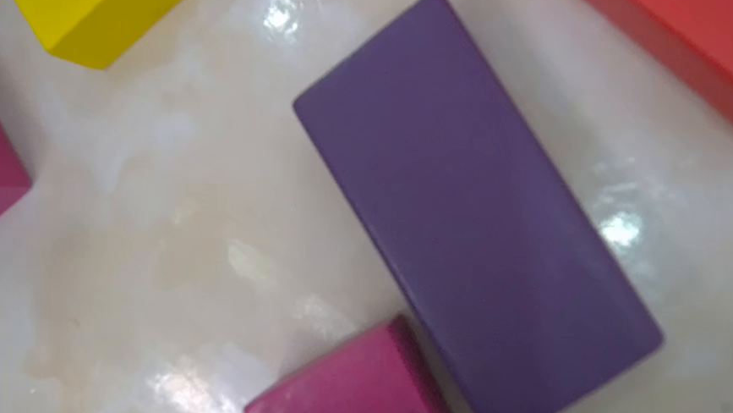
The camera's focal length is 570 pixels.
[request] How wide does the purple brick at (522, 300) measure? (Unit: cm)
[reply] About 3 cm.
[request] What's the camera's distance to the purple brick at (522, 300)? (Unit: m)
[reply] Looks like 0.08 m.
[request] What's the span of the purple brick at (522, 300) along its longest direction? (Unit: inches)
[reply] 2 in or so.
